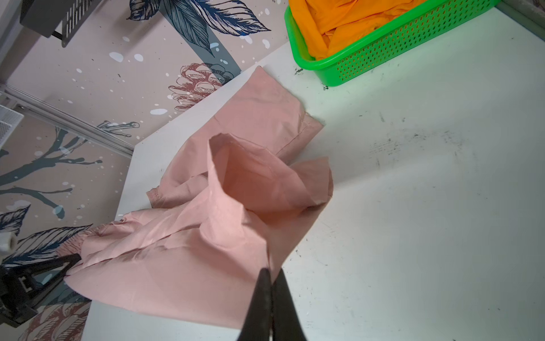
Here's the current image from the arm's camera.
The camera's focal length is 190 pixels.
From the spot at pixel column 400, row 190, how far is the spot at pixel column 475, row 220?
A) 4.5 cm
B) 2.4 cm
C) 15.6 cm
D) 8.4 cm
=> D
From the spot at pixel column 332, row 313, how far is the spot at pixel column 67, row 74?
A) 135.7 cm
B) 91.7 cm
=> B
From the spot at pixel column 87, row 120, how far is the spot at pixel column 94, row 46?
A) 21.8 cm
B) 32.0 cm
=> B
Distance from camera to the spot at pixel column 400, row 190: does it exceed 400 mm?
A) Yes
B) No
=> B
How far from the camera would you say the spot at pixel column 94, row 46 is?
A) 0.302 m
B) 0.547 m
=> B
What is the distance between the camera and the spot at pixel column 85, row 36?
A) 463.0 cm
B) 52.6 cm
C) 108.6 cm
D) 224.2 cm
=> B
